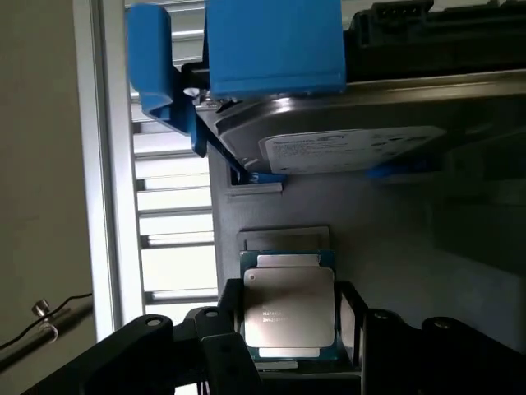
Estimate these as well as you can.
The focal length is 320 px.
Measured across, the small square silvery-grey cpu comes to 38 millimeters.
The small square silvery-grey cpu has a depth from the camera of 137 millimeters.
